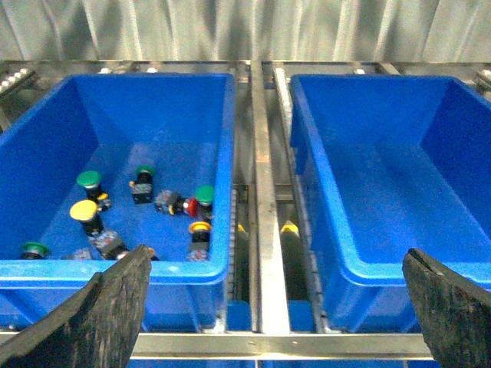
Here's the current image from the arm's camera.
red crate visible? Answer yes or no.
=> No
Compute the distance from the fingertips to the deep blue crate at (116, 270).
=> Approximately 4.8 cm
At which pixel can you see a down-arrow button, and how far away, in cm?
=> The camera can't see the down-arrow button from here.
